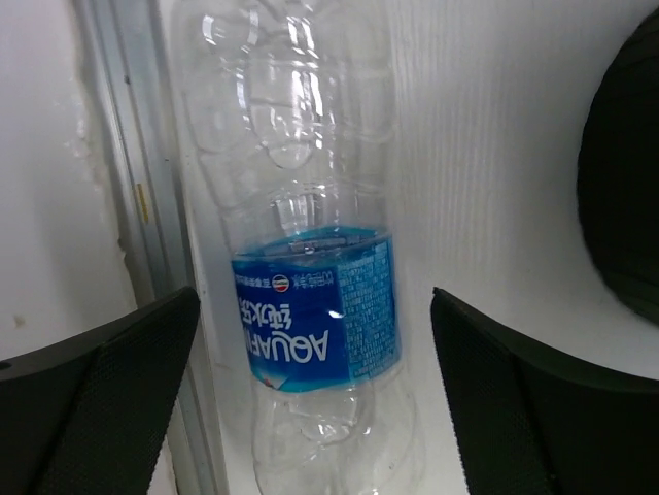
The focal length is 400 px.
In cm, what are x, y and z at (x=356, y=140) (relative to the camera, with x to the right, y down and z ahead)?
(1.1, -4.7, 16.9)

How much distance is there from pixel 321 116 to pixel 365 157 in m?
0.025

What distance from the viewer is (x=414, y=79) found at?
0.168 m

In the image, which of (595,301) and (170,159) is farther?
(595,301)

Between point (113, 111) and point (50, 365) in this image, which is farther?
point (113, 111)

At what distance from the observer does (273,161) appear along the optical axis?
16.5cm

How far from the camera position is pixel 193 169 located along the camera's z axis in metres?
0.162

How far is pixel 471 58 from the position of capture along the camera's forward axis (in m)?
0.169

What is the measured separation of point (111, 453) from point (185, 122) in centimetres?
11.8

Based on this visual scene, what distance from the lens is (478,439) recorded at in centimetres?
10.5

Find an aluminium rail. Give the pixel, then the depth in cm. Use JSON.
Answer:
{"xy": [135, 206], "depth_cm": 16.2}

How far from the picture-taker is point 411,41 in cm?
16.5

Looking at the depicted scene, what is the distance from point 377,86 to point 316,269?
0.093 m

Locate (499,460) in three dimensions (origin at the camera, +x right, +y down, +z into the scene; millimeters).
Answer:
(39, 48, 92)

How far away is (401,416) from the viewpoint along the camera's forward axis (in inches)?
7.74

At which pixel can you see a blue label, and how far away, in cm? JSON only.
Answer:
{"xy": [314, 330], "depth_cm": 11.8}

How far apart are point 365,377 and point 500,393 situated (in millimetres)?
44

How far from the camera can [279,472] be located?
192mm

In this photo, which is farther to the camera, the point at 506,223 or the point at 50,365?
the point at 506,223
